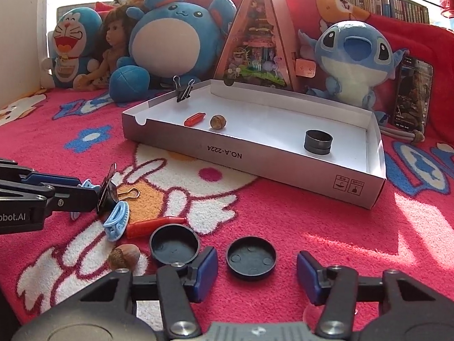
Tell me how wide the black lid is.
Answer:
about 1.2 inches
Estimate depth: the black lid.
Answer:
about 6.3 inches
